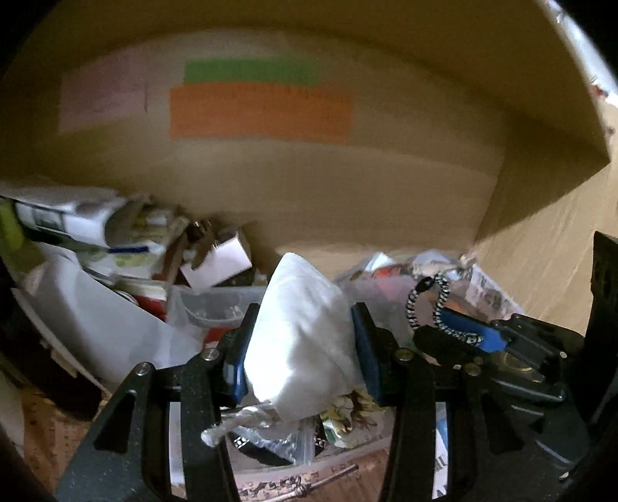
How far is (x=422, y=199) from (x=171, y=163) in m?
0.34

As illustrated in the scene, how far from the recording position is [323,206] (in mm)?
301

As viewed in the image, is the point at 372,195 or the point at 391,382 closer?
the point at 391,382

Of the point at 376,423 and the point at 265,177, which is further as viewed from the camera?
the point at 265,177

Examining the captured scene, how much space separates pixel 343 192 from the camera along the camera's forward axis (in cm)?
29.5

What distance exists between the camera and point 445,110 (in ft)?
0.80

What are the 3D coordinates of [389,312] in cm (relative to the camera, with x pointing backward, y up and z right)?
(-28.8, -8.1, 10.4)

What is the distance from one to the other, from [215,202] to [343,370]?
24.2 cm

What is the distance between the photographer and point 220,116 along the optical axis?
0.21 m

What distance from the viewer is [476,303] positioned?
1.132 ft

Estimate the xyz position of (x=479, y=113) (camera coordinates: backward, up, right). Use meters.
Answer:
(-0.249, 0.210, 0.263)

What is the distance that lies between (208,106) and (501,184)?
0.48 metres

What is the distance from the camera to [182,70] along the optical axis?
16.6 cm

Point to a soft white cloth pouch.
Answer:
[299, 336]

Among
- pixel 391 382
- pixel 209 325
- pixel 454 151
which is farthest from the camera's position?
pixel 454 151

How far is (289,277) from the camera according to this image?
0.351 ft

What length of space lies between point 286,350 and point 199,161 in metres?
0.24

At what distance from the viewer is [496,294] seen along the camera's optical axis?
0.34 metres
